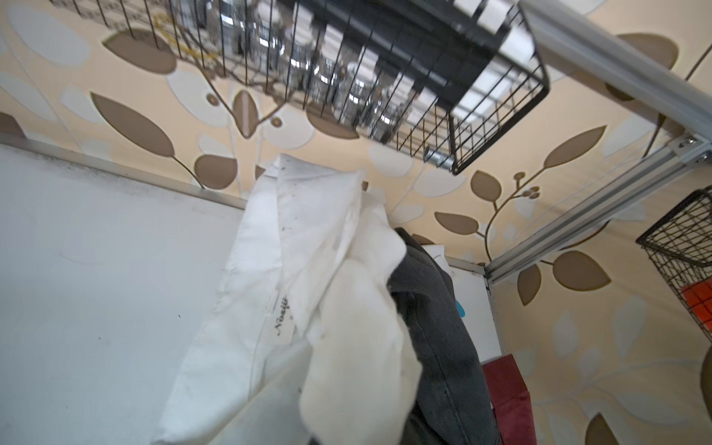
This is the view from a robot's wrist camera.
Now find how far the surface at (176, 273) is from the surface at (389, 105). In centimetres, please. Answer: 38.7cm.
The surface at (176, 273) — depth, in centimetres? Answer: 37.3cm.
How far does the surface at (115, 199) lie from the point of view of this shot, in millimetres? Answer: 401mm.
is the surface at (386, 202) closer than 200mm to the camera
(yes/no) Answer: No.
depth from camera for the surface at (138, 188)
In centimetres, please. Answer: 42.3cm.
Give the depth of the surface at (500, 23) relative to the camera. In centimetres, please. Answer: 13.2cm.
